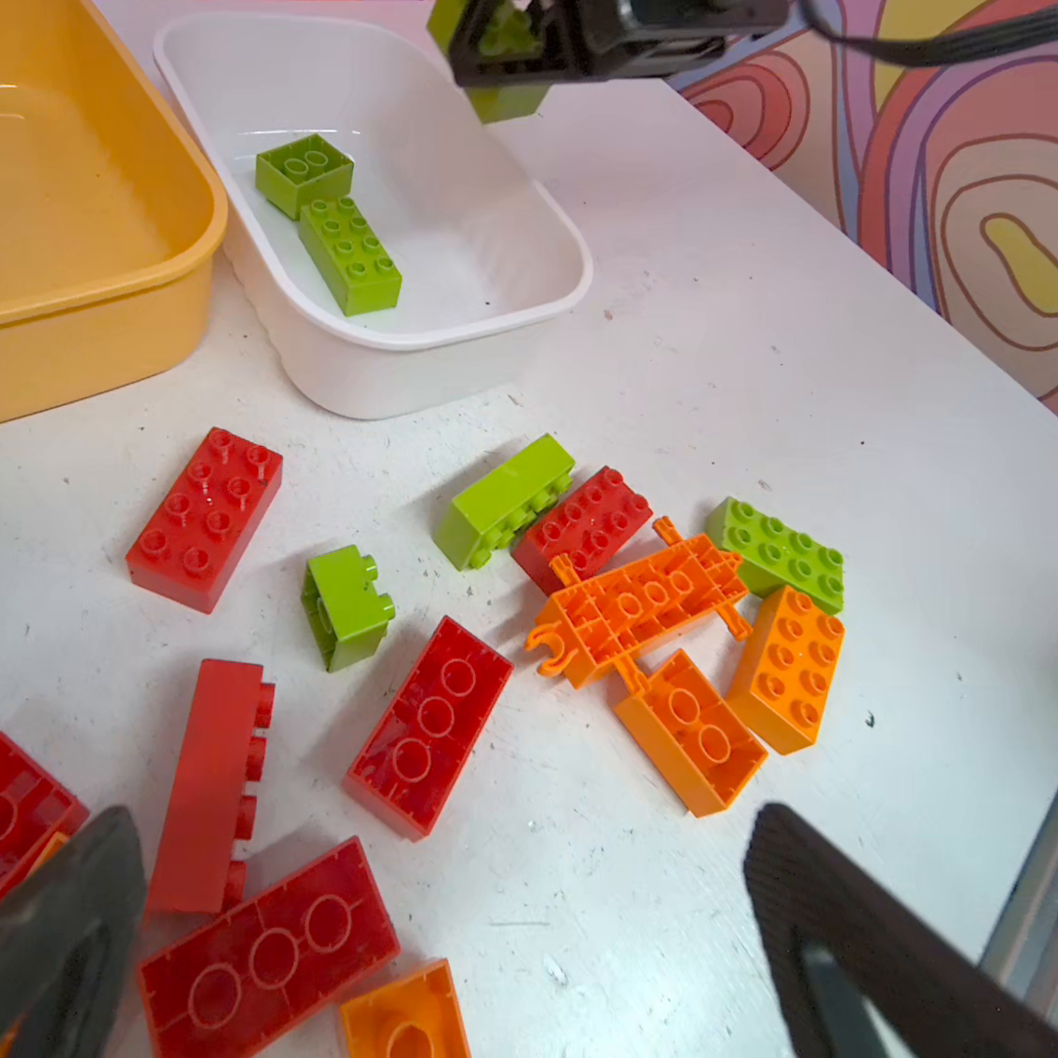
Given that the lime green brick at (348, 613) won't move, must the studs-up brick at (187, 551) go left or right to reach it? Right.
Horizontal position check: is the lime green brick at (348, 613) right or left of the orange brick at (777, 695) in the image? Left.
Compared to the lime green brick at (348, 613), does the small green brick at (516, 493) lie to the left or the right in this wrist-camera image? Right.
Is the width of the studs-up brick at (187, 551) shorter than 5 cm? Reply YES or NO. YES.
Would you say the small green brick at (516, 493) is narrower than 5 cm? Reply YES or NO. YES.
